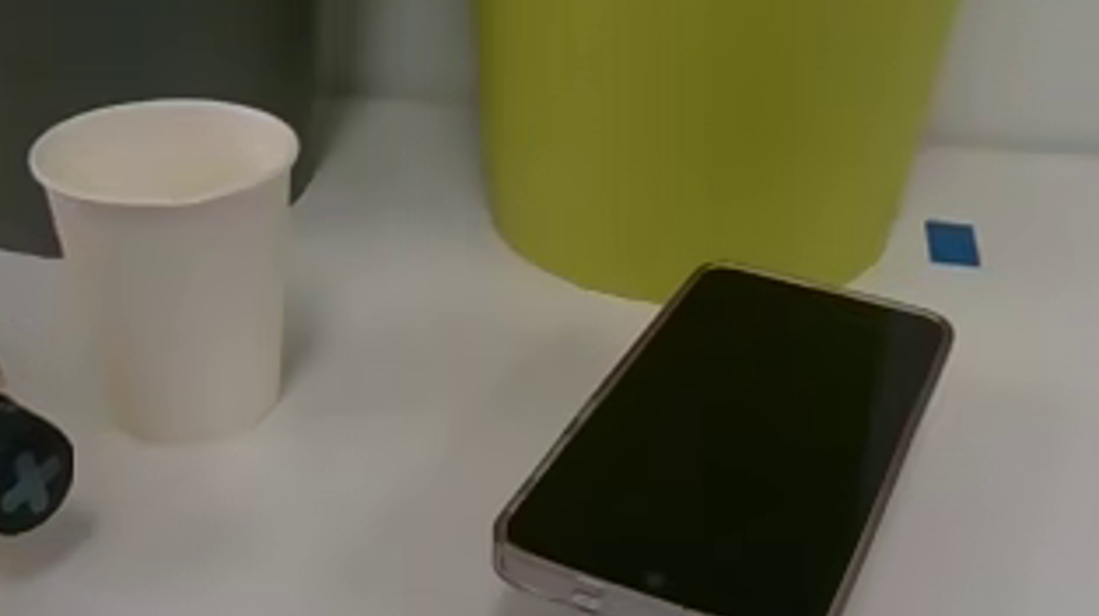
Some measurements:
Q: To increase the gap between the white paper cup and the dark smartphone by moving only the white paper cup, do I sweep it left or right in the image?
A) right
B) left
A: B)
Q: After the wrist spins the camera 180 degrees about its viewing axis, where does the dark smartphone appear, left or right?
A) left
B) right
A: A)
